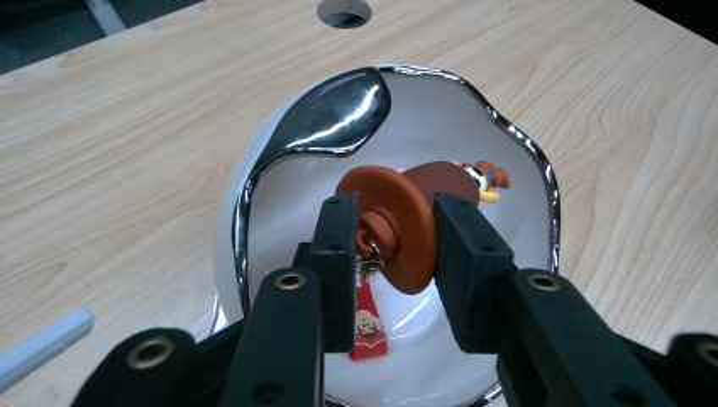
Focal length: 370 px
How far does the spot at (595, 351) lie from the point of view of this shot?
2 inches
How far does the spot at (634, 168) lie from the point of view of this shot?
10 inches
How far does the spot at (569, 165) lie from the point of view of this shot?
10 inches
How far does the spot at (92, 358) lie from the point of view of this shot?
7 inches
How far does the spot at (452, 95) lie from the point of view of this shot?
6 inches
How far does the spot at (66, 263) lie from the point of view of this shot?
8 inches
